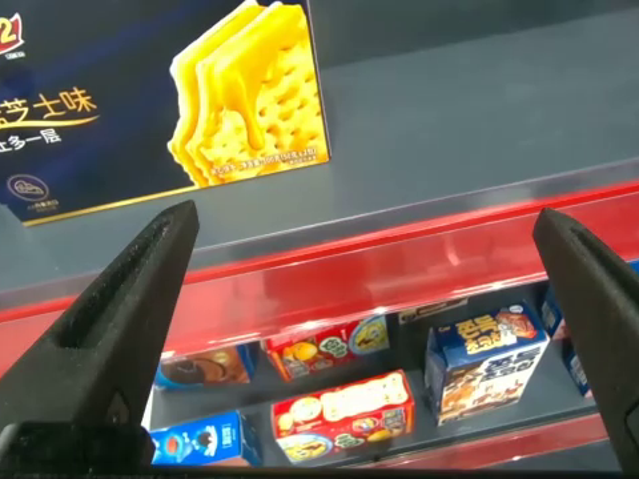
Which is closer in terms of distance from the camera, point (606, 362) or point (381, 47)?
point (606, 362)

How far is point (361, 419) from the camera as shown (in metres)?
0.444

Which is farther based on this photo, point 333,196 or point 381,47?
point 381,47

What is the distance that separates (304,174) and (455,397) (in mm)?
335

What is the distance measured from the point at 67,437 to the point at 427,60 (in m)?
0.268

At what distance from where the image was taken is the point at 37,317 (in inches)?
7.92

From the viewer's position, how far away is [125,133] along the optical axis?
19.0cm

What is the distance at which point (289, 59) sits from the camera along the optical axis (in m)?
0.178

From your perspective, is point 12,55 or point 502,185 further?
point 502,185

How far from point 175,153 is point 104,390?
144 mm

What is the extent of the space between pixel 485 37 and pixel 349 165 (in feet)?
0.470

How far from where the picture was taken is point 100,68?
0.169m

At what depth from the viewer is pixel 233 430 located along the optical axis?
443mm

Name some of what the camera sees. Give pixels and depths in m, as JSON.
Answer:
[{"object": "dark cracker box", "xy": [132, 107], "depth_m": 0.182}]

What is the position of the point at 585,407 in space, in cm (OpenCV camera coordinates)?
(30.7, 19.4, 48.9)

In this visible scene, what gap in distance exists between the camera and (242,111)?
7.52 inches

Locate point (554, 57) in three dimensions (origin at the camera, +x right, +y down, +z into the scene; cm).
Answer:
(14.1, -10.9, 25.7)

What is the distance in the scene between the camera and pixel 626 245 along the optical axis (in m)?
0.216
